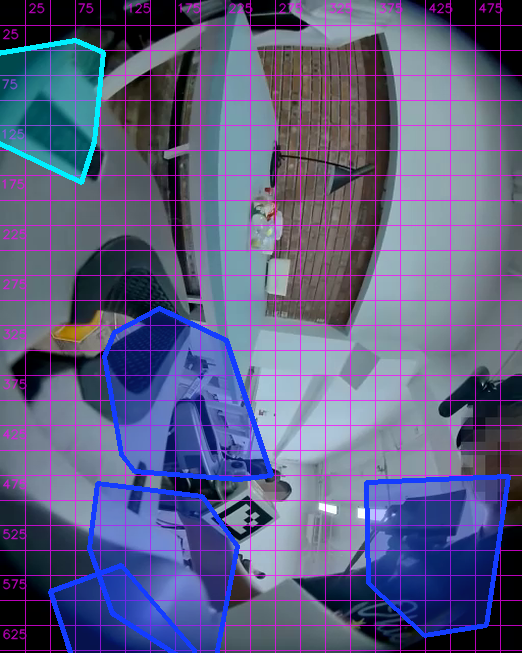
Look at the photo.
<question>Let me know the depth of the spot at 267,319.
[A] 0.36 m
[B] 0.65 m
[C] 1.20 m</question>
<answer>[C]</answer>
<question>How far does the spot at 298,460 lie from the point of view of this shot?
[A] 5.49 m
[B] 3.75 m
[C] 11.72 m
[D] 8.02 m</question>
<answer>[B]</answer>
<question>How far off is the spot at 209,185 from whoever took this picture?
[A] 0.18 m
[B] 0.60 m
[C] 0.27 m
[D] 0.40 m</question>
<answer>[A]</answer>
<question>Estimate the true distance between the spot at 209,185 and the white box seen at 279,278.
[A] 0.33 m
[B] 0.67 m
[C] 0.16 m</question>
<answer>[B]</answer>
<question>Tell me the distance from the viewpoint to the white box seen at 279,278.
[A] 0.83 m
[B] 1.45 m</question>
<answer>[A]</answer>
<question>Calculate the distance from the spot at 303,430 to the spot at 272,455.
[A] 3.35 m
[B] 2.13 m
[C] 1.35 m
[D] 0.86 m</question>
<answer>[A]</answer>
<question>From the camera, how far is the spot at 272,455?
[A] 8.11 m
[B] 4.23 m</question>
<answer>[B]</answer>
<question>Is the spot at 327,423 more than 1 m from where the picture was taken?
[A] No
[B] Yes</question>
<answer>[B]</answer>
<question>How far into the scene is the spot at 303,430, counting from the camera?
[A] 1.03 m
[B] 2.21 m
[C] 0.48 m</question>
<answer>[B]</answer>
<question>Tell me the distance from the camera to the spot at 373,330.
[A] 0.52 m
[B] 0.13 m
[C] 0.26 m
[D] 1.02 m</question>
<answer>[D]</answer>
